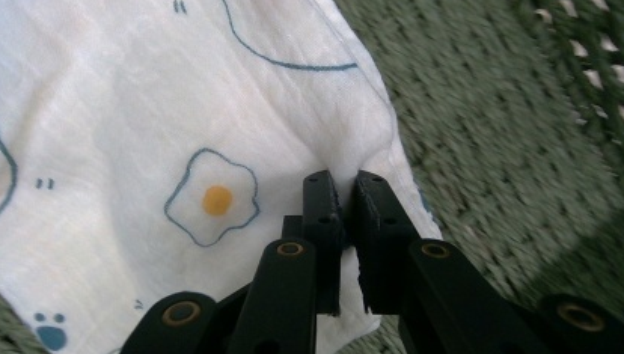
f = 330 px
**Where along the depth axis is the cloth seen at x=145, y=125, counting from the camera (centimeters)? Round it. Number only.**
9

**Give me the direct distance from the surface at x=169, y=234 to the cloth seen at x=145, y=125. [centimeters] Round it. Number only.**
3

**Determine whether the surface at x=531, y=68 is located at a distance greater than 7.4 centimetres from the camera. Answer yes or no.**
yes

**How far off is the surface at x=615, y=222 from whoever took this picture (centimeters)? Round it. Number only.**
13

